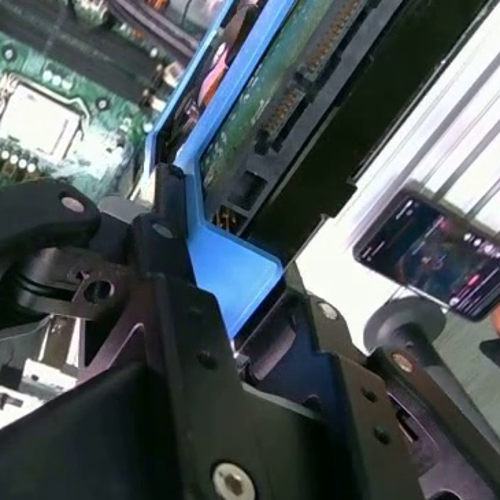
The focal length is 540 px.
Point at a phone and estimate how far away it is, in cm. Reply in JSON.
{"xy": [421, 245], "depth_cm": 48.1}
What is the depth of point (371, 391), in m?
0.096
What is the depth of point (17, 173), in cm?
43.6
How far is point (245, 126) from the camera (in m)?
0.135
